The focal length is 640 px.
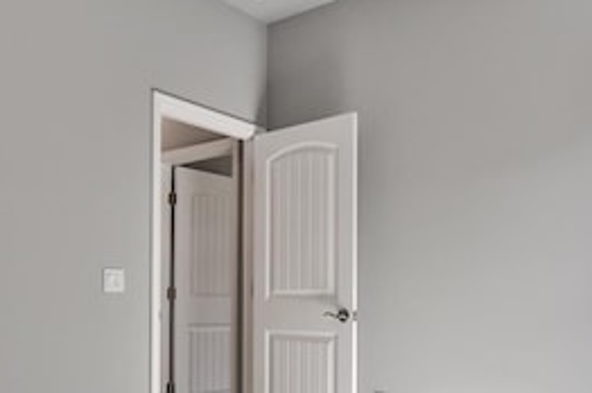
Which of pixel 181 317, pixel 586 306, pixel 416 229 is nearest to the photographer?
pixel 586 306

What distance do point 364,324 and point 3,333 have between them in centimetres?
193

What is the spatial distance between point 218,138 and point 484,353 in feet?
8.68

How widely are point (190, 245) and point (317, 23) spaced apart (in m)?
2.03

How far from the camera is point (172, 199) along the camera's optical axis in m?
5.11

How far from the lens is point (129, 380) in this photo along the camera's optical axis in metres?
3.23

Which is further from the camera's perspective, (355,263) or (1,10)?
(355,263)

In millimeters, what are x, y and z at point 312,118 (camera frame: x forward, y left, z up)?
(4119, -102, 457)

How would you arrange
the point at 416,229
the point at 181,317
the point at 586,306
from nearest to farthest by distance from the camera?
the point at 586,306 < the point at 416,229 < the point at 181,317

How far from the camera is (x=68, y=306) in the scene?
301cm

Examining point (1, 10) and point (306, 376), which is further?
point (306, 376)

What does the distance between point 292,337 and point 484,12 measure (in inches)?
81.0

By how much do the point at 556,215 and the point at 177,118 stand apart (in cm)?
210

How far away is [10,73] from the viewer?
294 centimetres

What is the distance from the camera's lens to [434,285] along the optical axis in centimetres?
343

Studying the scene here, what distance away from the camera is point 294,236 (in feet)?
12.7

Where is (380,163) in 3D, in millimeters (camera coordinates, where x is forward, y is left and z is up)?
(3767, -484, 165)

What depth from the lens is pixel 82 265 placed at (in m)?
3.10

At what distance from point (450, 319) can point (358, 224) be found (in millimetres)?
779

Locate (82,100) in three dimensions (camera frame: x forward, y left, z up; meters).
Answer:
(3.22, 1.04, 0.45)

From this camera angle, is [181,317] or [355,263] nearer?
[355,263]

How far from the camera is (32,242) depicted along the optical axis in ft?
9.51

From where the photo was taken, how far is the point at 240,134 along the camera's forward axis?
13.6 feet
